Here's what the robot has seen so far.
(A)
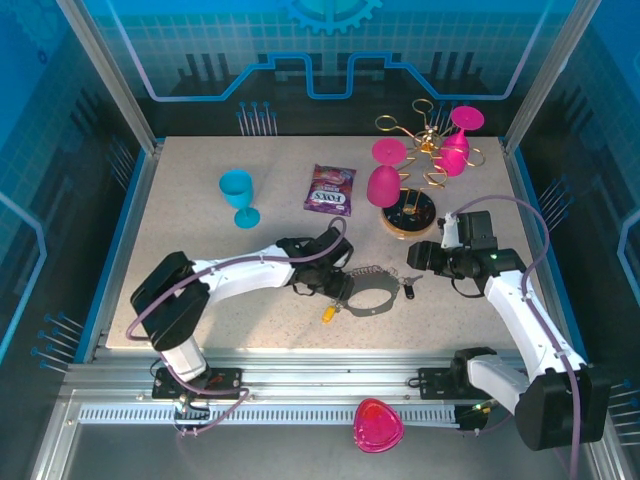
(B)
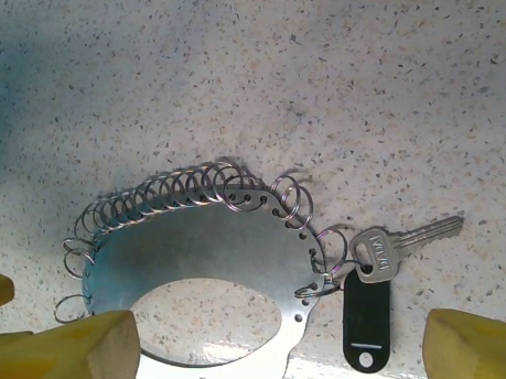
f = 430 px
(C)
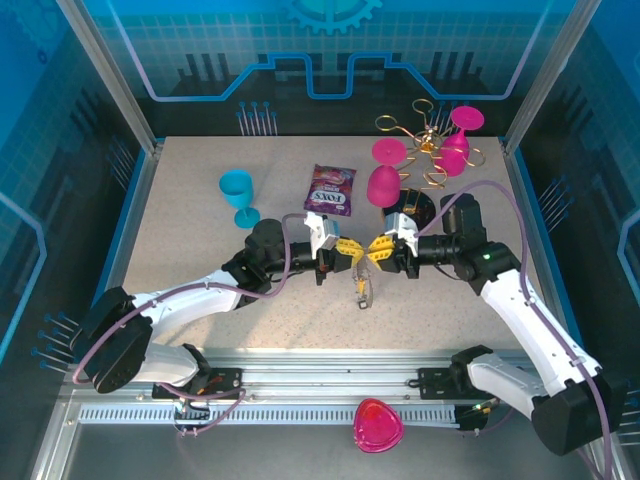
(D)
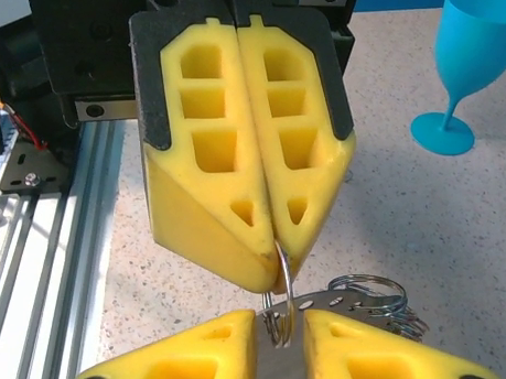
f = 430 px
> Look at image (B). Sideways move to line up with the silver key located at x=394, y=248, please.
5.5 cm to the right
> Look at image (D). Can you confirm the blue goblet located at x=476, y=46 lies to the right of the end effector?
Yes
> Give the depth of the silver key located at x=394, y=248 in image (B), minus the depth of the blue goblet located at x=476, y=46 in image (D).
-18.5 cm
